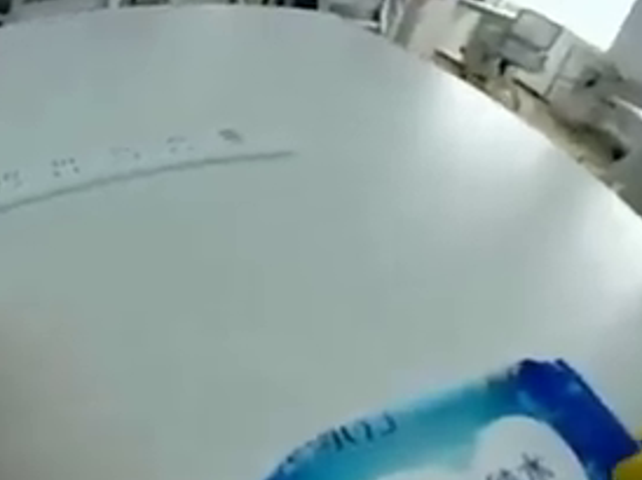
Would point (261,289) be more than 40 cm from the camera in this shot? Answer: no
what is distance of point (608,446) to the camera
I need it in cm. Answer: 17.5 cm
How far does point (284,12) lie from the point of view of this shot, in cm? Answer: 87.3 cm
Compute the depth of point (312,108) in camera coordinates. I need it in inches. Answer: 18.7 in
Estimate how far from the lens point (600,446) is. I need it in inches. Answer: 6.9 in
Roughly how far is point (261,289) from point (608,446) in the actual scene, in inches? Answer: 7.2 in
